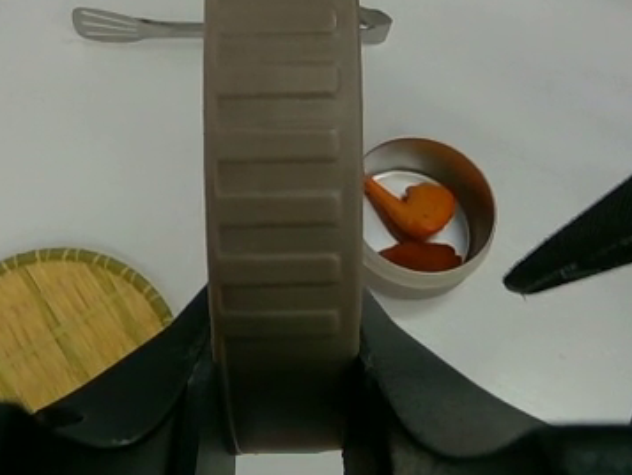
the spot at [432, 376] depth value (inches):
4
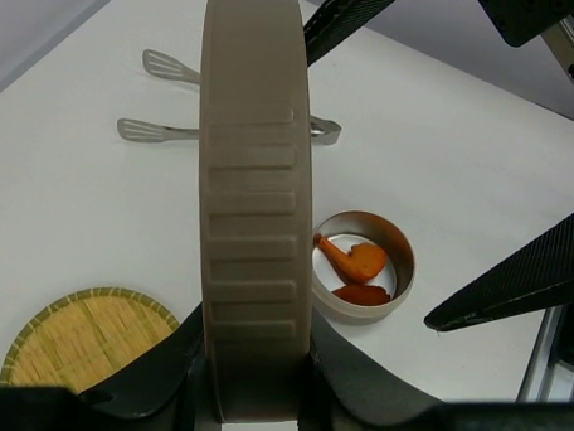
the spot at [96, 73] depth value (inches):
26
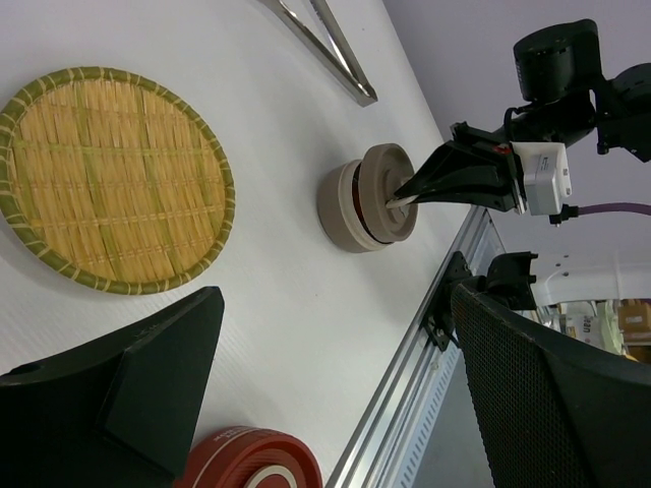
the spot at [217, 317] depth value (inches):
6
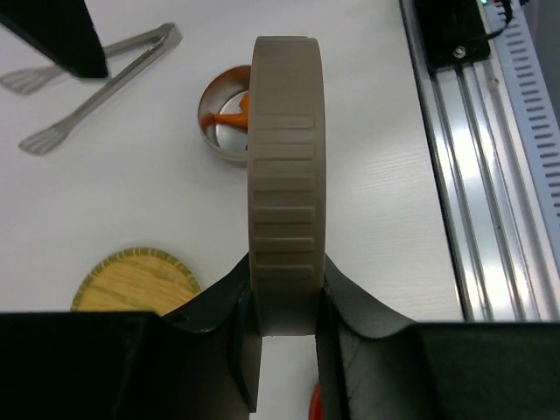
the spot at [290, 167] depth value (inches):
3
